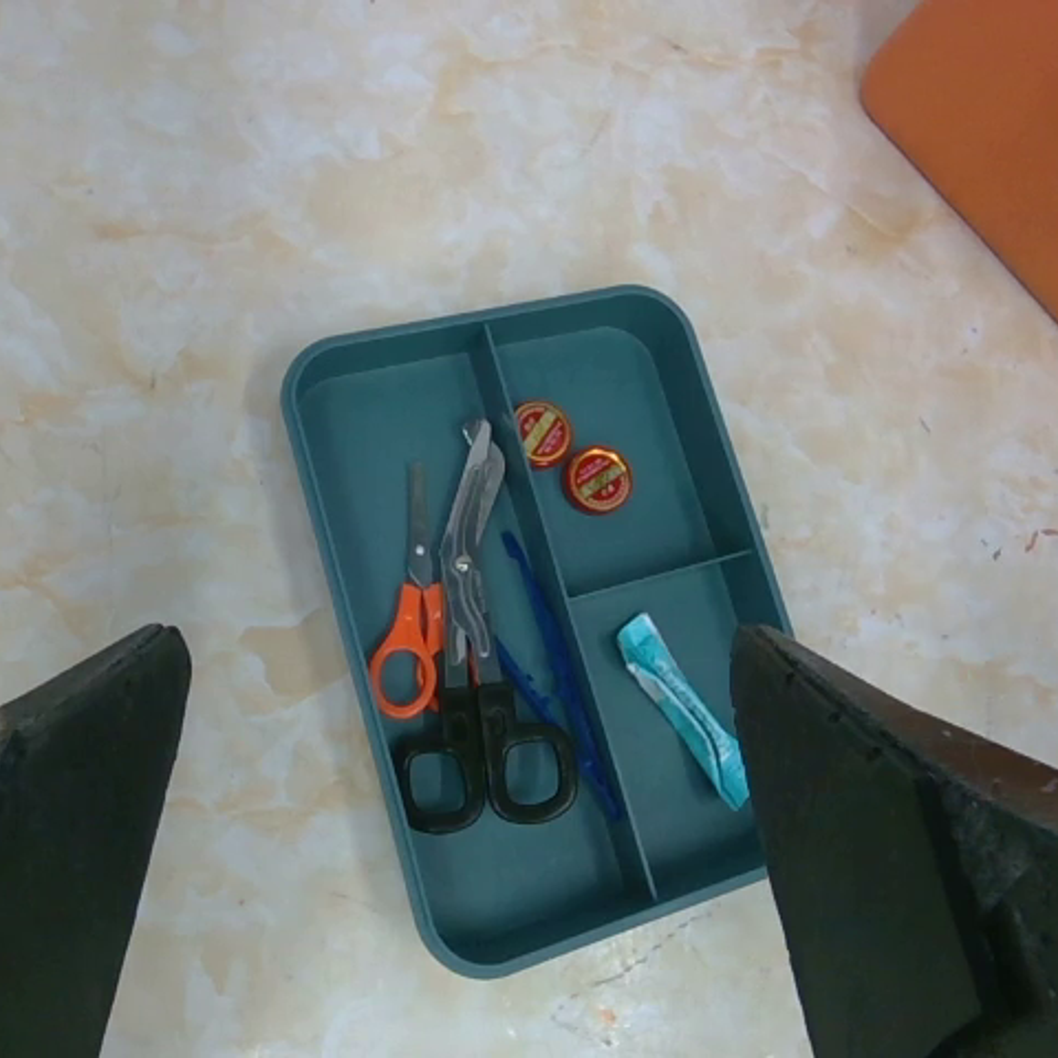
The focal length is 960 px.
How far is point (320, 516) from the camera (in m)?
0.319
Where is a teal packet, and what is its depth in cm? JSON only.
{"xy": [708, 739], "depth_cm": 34.5}
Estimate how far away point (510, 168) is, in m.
0.388
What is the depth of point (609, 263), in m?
0.388
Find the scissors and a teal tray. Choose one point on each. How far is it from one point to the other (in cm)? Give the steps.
Scissors: pixel (415, 638), depth ≈ 33.2 cm
Teal tray: pixel (525, 891), depth ≈ 32.5 cm
Gap in the image plane ≈ 9.4 cm
Depth gap = 33.2 − 32.5 = 0.7 cm
Distance = √(gap in the image plane² + depth gap²) = √(9.4² + 0.7²) = 9.4 cm
